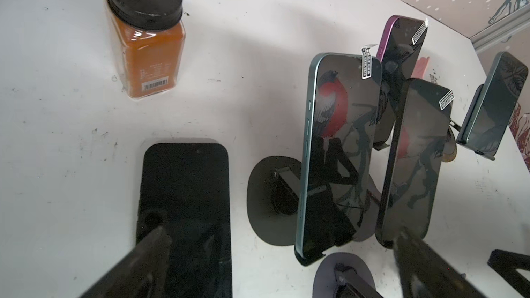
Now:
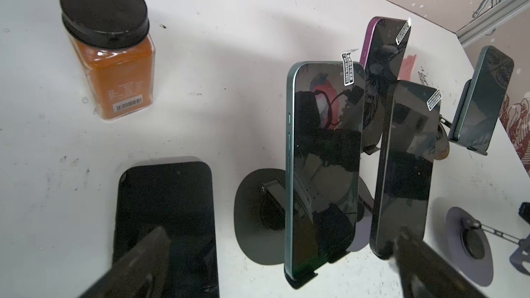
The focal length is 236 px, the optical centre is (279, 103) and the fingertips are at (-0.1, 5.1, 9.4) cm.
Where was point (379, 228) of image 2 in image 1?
[384, 221]
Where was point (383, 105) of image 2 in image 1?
[395, 104]
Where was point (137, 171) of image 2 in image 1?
[160, 147]
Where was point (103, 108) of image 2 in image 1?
[133, 86]
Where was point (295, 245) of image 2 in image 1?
[306, 226]
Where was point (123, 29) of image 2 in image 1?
[161, 12]
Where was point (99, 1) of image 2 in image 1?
out of view
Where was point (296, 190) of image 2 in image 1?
[310, 176]
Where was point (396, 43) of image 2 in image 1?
[412, 42]
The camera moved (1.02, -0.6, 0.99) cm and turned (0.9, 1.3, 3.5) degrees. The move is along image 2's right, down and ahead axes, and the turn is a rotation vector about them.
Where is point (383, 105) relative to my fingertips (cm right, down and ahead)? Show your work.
In image 1: (395, 104)
Lens distortion: small
With the camera's turn undone = (395, 104) rotated by (-0.9, -1.3, -3.5) degrees = (388, 101)
Shift in x = 388 − 383 = 5 px, too small to triangulate
Estimated depth ≈ 27.8 cm
Right of the camera = (x − centre x) × depth / focal length = (383 − 279) × 27.8 / 236 = 12.3 cm
Down from the camera = (y − centre y) × depth / focal length = (105 − 103) × 27.8 / 236 = 0.2 cm
Offset = (right, down, depth) − fingertips = (12.3, 0.2, 27.8) − (-0.1, 5.1, 9.4) = (12.4, -4.9, 18.4) cm
Between the fingers? no
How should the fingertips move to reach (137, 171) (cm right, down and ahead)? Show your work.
In image 1: (160, 147)
Lens distortion: small
With the camera's turn undone = (160, 147) rotated by (-0.9, -1.3, -3.5) degrees = (156, 159)
Shift in x = 156 − 137 = 19 px
Pixels from centre = 156 − 279 = -123 px
Depth = (focal length × move right − pixels from centre × move ahead) / shift = (236 × 1.02 − (-123) × 0.99) / 19 = (240.72 − (-121.77)) / 19 = 362.49 / 19 = 19.1 cm
Right of the camera ≈ -11.5 cm
Down from the camera ≈ 5.1 cm
Offset = (right, down, depth) − fingertips = (-11.5, 5.1, 19.1) − (-0.1, 5.1, 9.4) = (-11.4, 0.0, 9.7) cm
Between the fingers? no
